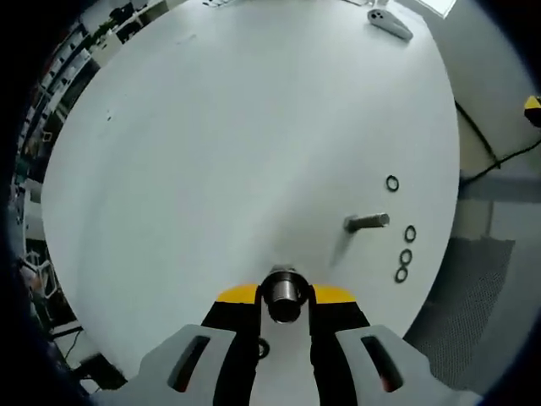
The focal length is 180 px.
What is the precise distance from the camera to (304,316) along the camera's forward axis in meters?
0.152

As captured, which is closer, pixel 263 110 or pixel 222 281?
pixel 222 281

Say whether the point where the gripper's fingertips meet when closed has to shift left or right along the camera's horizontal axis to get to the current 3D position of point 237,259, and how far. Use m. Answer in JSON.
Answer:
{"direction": "left", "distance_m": 0.040}

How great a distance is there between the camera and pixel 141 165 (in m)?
0.174

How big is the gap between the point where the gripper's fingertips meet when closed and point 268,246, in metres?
0.042

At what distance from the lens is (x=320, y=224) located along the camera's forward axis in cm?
16.5

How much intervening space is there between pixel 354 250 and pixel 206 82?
0.282m

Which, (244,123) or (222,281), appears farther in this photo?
(244,123)

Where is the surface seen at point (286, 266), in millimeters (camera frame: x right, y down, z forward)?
(4, 54, 159)

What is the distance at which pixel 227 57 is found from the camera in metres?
0.200

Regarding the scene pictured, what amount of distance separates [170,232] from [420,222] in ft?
0.926

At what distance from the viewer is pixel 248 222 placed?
16.5 cm

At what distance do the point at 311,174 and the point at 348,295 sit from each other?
11.9 centimetres

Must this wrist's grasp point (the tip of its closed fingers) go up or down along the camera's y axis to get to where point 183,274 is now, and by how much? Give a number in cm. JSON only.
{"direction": "down", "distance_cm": 2.0}

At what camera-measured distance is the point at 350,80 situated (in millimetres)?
193

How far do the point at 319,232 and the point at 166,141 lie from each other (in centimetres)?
20.6

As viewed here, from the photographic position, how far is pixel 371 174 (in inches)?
6.79

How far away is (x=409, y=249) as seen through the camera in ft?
0.528

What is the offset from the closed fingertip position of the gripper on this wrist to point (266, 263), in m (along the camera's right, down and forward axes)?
(-0.012, 0.002, 0.036)

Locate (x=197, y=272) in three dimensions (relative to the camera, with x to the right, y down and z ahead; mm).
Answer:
(-86, 66, 158)

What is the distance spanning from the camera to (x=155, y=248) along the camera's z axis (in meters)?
0.160

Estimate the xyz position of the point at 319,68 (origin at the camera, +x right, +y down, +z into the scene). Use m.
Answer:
(0.052, -0.195, 0.195)

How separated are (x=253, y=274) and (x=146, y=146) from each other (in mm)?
210

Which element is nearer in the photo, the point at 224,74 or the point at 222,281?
the point at 222,281

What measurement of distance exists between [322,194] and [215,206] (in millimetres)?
105
